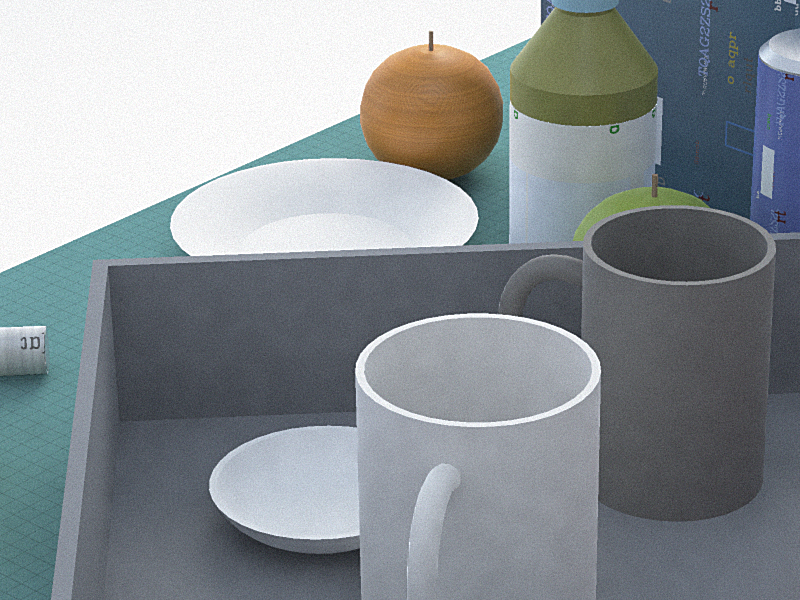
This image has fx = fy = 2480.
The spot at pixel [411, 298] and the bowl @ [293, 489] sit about 9.9 centimeters from each other.
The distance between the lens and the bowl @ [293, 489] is 97.9 centimeters.
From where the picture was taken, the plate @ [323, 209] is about 122.9 centimeters away.
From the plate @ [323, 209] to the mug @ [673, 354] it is 33.7 centimeters.
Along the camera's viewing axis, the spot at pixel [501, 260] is 101.7 centimeters out.
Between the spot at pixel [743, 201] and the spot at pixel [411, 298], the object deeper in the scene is the spot at pixel [743, 201].
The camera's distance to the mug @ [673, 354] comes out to 92.9 centimeters.
